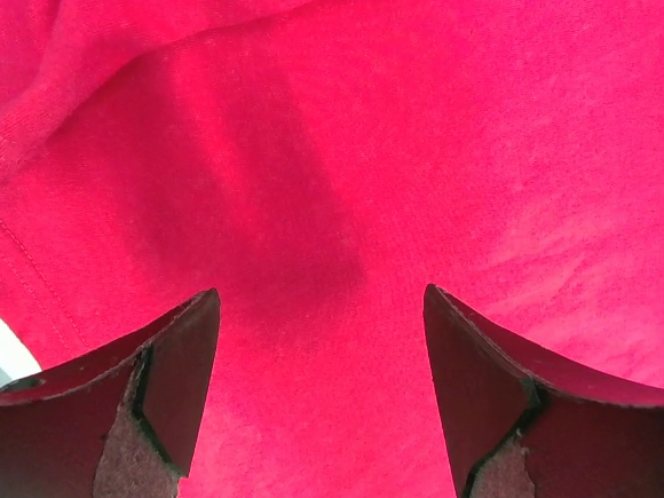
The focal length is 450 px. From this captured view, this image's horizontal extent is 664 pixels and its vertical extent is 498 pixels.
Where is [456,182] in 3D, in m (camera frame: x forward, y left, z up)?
(0.165, -0.046, 0.024)

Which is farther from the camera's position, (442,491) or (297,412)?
(442,491)

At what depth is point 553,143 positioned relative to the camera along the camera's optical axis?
0.165 m

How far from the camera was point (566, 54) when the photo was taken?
0.155 m

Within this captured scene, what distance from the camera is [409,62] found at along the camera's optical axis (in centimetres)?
15.0

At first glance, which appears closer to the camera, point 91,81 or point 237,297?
point 91,81

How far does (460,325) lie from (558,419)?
4.6 cm

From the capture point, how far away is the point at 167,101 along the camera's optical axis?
0.145 metres

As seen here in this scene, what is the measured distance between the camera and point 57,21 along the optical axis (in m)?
0.131

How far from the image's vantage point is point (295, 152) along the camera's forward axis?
155 mm

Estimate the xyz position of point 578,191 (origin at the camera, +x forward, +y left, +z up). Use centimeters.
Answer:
(17.2, -9.5, 2.2)

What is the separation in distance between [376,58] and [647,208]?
123mm

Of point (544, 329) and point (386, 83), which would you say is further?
point (544, 329)

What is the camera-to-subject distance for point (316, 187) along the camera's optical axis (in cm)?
16.0

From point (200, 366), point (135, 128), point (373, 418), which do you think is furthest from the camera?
point (373, 418)

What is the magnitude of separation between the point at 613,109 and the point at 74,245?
200mm

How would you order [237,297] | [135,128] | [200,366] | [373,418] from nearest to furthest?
[200,366] < [135,128] < [237,297] < [373,418]

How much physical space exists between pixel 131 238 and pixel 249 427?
93 millimetres

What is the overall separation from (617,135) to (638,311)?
0.078 m

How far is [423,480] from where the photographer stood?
0.211 m

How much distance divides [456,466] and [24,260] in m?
0.156

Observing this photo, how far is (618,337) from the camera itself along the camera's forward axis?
0.643ft

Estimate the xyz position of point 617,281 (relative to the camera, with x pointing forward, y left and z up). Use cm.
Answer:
(18.7, -11.9, -1.3)
